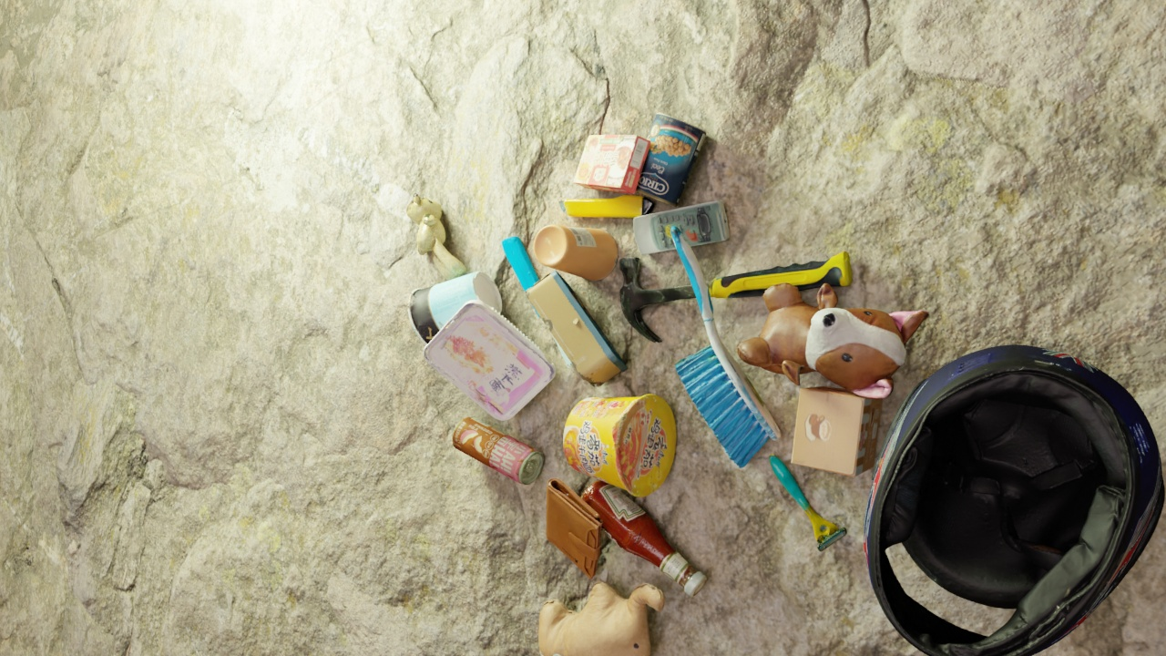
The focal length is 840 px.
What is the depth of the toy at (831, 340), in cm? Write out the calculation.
Endpoints: (738, 344), (892, 388)
Physical size ≈ 19.0 cm
Size in pixels = √((892 − 738)² + (388 − 344)²) = 160 px
Distance from the camera = focal length × physical size / size in pixels = 840 × 19.0 / 160 = 99.8 cm
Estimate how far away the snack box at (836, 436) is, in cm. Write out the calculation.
Endpoints: (840, 389), (830, 472)
Physical size ≈ 10.0 cm
Size in pixels = √((840 − 830)² + (472 − 389)²) = 84 px
Distance from the camera = focal length × physical size / size in pixels = 840 × 10.0 / 84 = 100.0 cm
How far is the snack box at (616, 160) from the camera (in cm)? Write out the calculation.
Endpoints: (620, 134), (603, 190)
Physical size ≈ 8.4 cm
Size in pixels = √((620 − 603)² + (190 − 134)²) = 59 px
Distance from the camera = focal length × physical size / size in pixels = 840 × 8.4 / 59 = 119.6 cm
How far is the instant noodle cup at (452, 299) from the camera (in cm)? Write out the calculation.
Endpoints: (411, 321), (497, 286)
Physical size ≈ 14.6 cm
Size in pixels = √((497 − 411)² + (321 − 286)²) = 93 px
Distance from the camera = focal length × physical size / size in pixels = 840 × 14.6 / 93 = 131.9 cm
